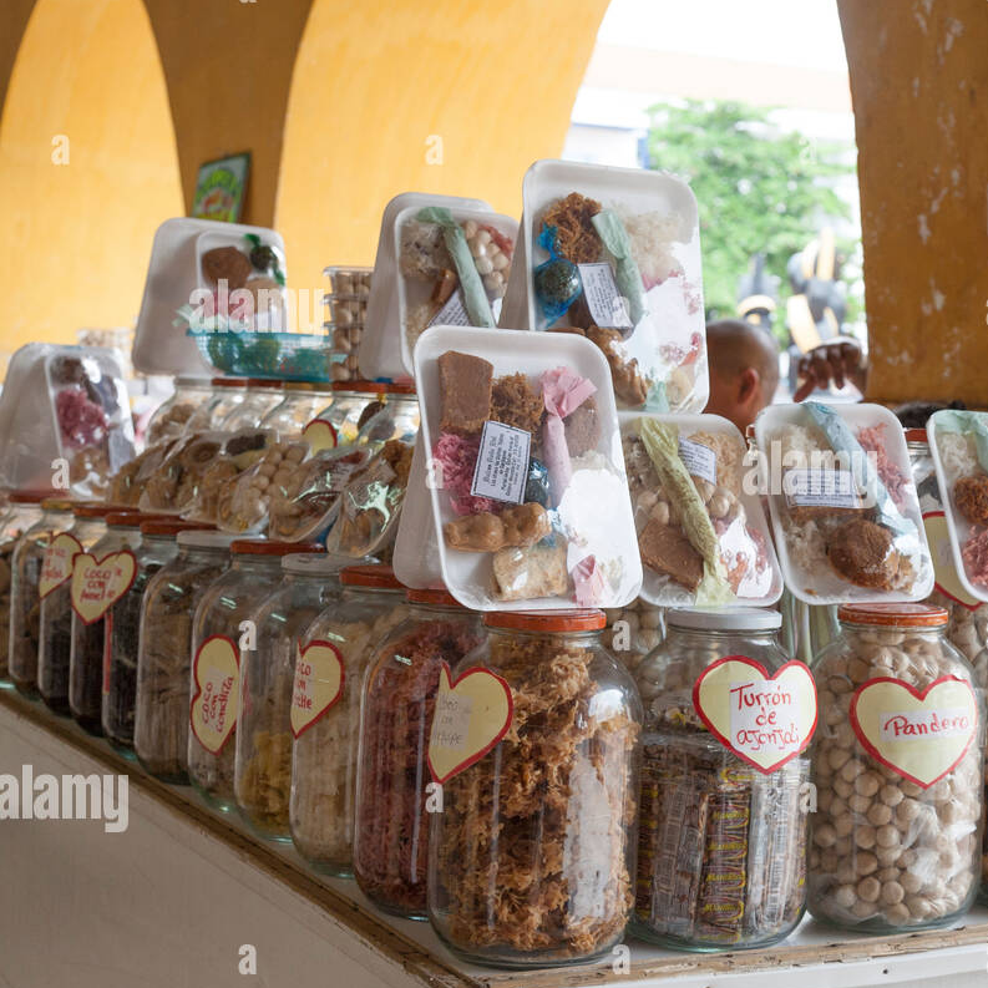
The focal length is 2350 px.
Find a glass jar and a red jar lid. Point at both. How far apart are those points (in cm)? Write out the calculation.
Glass jar: pixel (541, 804), depth ≈ 180.6 cm
Red jar lid: pixel (551, 621), depth ≈ 183.7 cm
Offset in the image plane ≈ 14.0 cm
Depth offset = 183.7 - 180.6 = 3.1 cm
Total distance = √(offset in the image plane² + depth offset²) = √(14.0² + 3.1²) = 14.3 cm
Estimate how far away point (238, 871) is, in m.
2.113
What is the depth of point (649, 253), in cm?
216.2
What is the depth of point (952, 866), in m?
1.940
